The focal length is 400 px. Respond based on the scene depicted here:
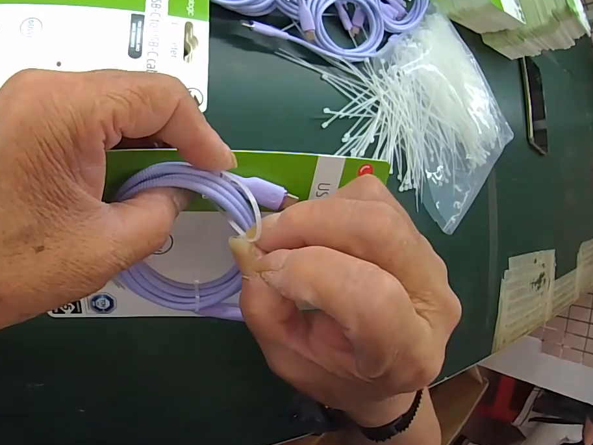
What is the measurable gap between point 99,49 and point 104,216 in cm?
14.6

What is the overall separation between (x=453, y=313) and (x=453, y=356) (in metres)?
0.39

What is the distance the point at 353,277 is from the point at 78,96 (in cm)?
9.7

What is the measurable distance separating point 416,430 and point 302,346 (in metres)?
0.23

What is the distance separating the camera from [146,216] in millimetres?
139

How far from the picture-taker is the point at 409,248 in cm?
13.6

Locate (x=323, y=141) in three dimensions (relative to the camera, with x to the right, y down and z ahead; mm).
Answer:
(25, -69, 342)

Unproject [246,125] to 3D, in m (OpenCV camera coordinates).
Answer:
(-0.037, -0.076, 0.307)

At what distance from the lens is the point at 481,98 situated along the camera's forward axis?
43.2 centimetres

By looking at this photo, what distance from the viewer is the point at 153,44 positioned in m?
0.23

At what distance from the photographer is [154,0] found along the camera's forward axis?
8.92 inches

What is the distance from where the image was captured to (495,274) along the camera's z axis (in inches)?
19.69

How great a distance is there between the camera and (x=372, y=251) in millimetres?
132

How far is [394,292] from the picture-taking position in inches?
4.60

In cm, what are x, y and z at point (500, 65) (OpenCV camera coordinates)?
(34.0, -23.6, 53.6)

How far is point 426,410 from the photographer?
32.2 cm
